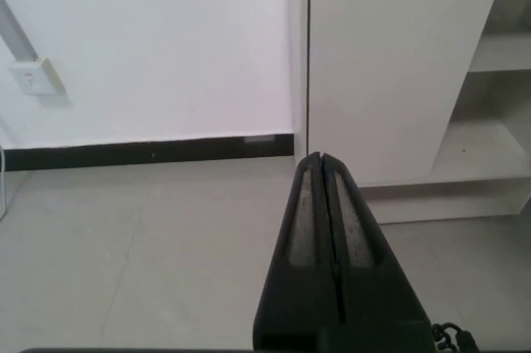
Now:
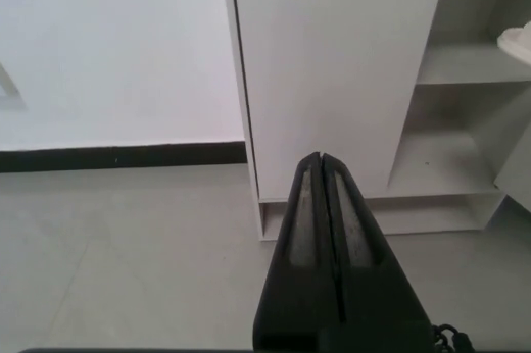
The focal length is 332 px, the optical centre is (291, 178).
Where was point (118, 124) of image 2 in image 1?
[159, 119]
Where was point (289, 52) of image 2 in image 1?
[353, 42]
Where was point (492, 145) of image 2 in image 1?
[529, 131]
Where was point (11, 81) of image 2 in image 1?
[59, 78]
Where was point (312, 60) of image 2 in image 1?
[374, 49]
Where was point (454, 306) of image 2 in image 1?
[497, 287]
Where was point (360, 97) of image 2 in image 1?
[415, 85]
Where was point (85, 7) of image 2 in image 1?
[135, 5]
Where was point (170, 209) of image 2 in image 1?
[211, 201]
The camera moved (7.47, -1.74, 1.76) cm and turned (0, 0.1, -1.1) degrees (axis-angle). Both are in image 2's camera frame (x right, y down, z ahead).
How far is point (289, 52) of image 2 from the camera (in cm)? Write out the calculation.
Same point in image 1: (353, 42)
Lens distortion: small
Without the rotation = (353, 42) rotated by (0, -0.1, 1.1) degrees = (355, 43)
Disparity in x = 355 - 289 = 66 px
Pixels from centre = 355 - 291 = 64 px
Depth = (focal length * move right - pixels from centre * move ahead) / disparity = (332 * 7.47 - 64 * 1.76) / 66 = (2480.04 - 112.64) / 66 = 2367.4 / 66 = 35.9 cm
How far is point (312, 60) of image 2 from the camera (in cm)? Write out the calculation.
Same point in image 1: (374, 49)
Lens distortion: small
Without the rotation = (374, 49) rotated by (0, -0.1, 1.1) degrees = (376, 51)
Disparity in x = 376 - 312 = 64 px
Pixels from centre = 376 - 291 = 85 px
Depth = (focal length * move right - pixels from centre * move ahead) / disparity = (332 * 7.47 - 85 * 1.76) / 64 = (2480.04 - 149.6) / 64 = 2330.44 / 64 = 36.4 cm
